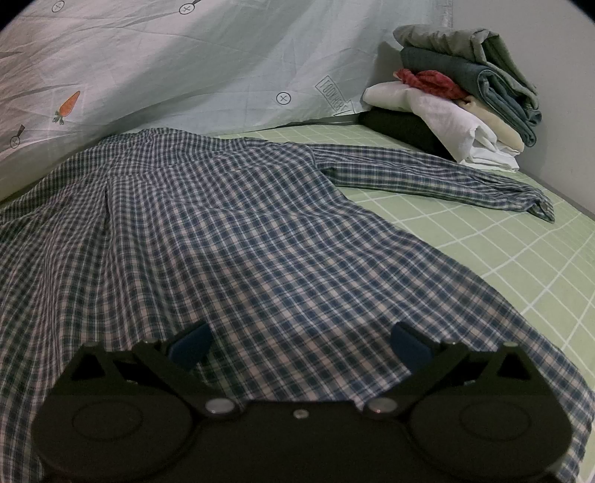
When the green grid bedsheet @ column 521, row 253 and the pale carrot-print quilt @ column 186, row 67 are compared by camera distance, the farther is the pale carrot-print quilt.
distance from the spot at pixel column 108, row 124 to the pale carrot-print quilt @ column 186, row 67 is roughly 16.6cm
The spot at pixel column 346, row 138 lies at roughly 47.3cm from the camera.
